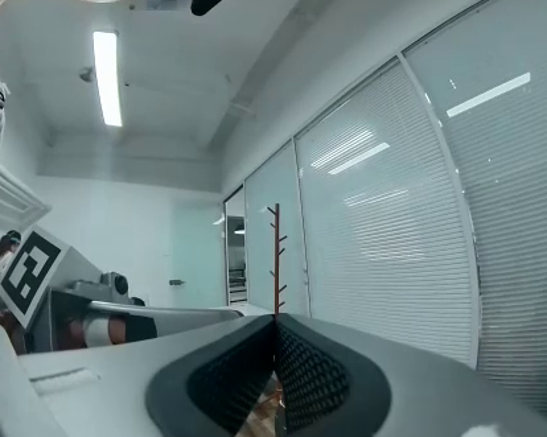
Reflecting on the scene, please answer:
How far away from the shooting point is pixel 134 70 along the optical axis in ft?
5.89

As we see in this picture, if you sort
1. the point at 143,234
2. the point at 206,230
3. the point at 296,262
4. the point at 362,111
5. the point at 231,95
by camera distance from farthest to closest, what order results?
the point at 206,230
the point at 143,234
the point at 231,95
the point at 296,262
the point at 362,111

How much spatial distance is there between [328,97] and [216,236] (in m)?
2.80

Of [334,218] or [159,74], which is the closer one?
[334,218]

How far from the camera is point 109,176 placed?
9.133 feet

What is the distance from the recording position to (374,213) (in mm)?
1092

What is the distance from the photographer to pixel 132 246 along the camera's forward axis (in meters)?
2.79

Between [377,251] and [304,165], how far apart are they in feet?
3.11

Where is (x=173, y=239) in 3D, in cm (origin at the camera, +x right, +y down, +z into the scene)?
(-164.3, 34.5, 310.0)

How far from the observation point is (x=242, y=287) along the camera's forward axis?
11.455 ft

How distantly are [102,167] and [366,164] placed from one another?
384.8cm

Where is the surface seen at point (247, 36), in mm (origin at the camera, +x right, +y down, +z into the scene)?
(-274, -1838, 1600)

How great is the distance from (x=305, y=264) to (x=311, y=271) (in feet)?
0.24

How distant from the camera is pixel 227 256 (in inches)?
135.83

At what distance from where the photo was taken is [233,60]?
1884 millimetres

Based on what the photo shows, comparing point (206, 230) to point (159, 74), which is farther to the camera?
point (206, 230)

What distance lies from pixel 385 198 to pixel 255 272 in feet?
5.58

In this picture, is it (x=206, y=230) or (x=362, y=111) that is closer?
(x=362, y=111)

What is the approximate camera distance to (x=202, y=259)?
3.24 metres

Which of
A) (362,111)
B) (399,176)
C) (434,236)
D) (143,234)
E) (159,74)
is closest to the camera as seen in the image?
(434,236)

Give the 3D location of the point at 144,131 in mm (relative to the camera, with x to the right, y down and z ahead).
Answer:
(-2235, -1509, 2983)

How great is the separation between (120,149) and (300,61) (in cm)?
319.7

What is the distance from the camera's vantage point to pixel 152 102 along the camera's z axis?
7.792 feet
